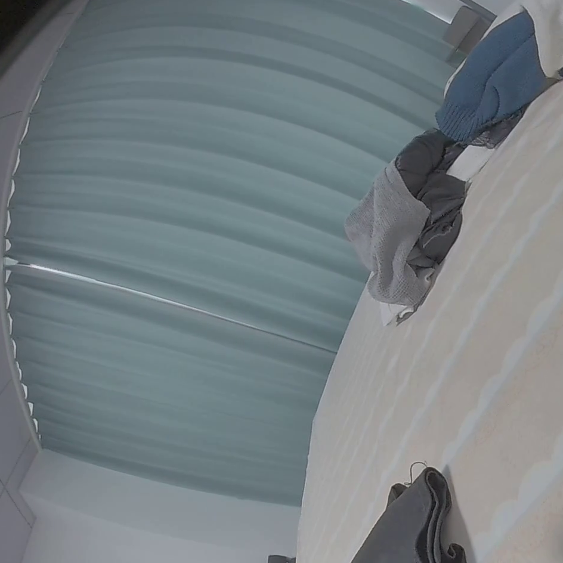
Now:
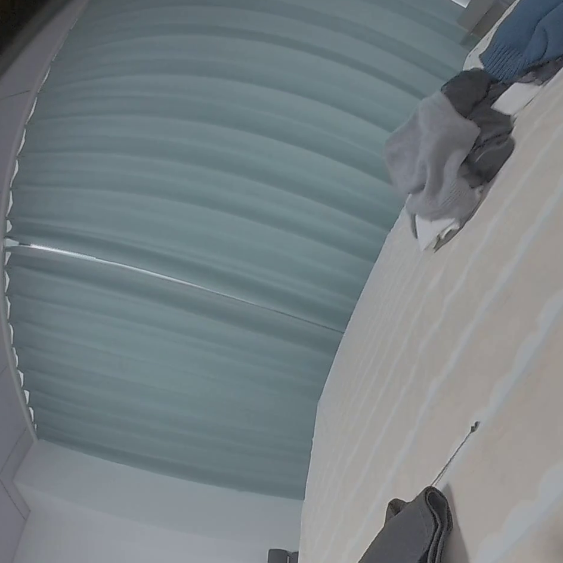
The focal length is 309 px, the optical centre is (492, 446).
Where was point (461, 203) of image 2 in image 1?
[410, 294]
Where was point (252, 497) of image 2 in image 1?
[252, 505]
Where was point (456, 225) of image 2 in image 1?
[410, 309]
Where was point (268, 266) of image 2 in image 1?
[263, 288]
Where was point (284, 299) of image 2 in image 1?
[280, 320]
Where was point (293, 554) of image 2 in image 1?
[292, 560]
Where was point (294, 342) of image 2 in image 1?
[290, 360]
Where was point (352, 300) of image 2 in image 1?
[345, 321]
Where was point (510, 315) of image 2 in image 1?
[427, 442]
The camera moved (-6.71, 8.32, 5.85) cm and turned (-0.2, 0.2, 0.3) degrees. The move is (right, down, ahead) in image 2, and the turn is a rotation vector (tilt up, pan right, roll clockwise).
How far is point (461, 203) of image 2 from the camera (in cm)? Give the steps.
Same point in image 1: (410, 294)
Lens distortion: too large to triangulate
Depth ≈ 28.5 cm
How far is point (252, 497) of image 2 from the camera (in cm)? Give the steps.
Same point in image 1: (252, 505)
Lens distortion: too large to triangulate
Depth ≈ 213.4 cm
